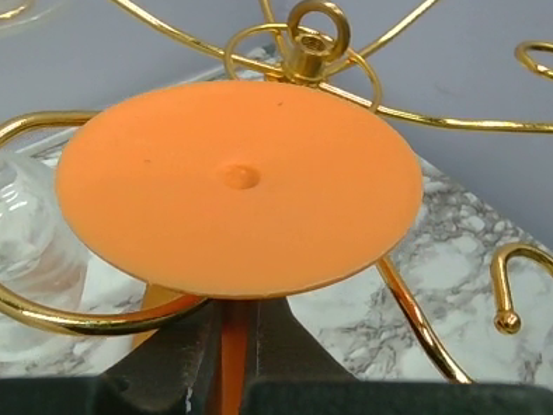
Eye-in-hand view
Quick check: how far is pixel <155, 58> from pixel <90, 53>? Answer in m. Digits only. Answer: 0.099
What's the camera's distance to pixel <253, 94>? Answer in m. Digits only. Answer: 0.136
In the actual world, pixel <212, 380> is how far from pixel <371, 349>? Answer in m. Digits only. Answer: 0.441
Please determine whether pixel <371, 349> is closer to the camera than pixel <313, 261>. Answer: Nope.
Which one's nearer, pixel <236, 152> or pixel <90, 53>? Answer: pixel <236, 152>
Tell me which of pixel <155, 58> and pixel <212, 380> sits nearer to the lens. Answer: pixel <212, 380>
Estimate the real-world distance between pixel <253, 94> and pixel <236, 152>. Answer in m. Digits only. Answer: 0.024
